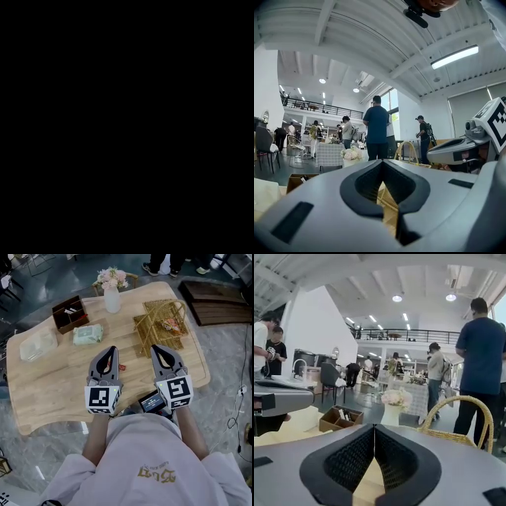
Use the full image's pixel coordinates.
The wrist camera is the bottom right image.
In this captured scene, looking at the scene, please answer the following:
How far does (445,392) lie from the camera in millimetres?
1849

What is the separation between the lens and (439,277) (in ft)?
9.730

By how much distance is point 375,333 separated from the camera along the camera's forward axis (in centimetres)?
617.0

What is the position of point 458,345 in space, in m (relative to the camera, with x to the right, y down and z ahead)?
(0.820, -0.348, 1.032)

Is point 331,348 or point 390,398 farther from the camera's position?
point 331,348

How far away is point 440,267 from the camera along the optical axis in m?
2.506

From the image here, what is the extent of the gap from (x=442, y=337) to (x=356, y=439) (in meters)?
6.296

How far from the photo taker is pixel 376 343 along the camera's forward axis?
19.748 ft

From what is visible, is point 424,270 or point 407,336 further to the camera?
point 407,336

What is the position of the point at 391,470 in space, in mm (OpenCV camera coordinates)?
(10, 78, 87)

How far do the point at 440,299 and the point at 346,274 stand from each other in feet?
15.768

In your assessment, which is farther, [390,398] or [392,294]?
[392,294]

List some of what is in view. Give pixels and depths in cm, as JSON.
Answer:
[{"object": "table", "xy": [416, 398], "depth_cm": 182.7}, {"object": "basket", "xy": [449, 435], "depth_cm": 28.7}]

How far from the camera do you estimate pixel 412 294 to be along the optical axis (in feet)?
13.779

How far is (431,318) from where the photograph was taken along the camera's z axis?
506.6cm

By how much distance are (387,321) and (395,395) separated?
6.176m

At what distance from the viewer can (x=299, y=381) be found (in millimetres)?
1496

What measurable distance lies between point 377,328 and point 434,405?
5574 millimetres
